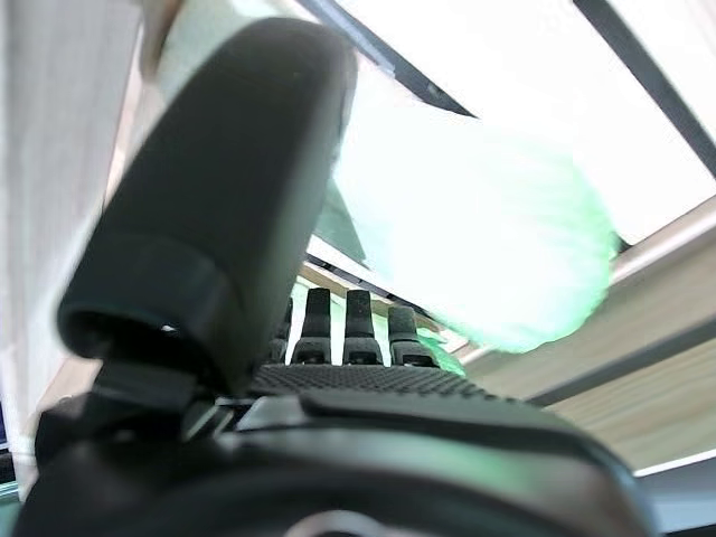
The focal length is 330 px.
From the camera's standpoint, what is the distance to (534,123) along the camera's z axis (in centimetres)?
22.0

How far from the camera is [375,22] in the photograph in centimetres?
18.2

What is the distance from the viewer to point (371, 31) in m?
0.184

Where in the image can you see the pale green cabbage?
(470,236)
